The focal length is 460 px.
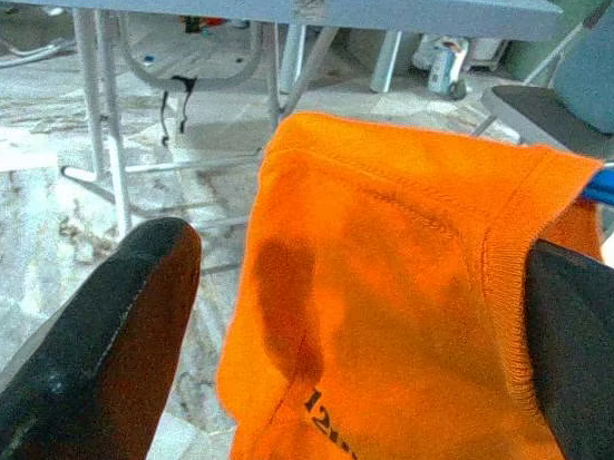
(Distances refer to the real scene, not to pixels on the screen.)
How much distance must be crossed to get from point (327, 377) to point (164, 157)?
1.293 m

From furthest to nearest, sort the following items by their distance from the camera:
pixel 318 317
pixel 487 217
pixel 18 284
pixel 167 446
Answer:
pixel 18 284 > pixel 167 446 > pixel 318 317 > pixel 487 217

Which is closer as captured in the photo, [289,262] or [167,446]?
[289,262]

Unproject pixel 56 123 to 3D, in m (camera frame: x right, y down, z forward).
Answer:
(-0.746, -0.319, 1.343)

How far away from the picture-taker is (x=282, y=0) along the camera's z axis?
0.440 m

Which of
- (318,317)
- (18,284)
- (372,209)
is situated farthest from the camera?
(18,284)

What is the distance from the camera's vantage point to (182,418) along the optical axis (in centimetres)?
84.1

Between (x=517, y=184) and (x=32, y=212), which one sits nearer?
(x=517, y=184)

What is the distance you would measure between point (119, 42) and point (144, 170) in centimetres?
32.5

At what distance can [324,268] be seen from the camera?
0.428 feet

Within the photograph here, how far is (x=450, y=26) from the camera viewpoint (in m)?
0.546

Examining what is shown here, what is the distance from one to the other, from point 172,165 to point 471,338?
42.54 inches

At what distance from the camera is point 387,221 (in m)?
0.106

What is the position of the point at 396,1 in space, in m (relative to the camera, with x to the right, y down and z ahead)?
(0.100, -0.256, 0.493)

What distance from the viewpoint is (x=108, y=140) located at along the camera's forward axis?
893 millimetres

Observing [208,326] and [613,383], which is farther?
[208,326]

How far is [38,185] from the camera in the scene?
3.790 ft

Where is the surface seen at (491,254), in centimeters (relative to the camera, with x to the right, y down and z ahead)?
(3.4, 0.5, 8.2)

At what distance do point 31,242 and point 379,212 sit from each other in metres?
1.130

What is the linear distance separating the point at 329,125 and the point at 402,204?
3.8 centimetres

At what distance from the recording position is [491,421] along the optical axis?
0.099m

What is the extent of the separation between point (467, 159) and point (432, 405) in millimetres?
60

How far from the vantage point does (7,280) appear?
959mm
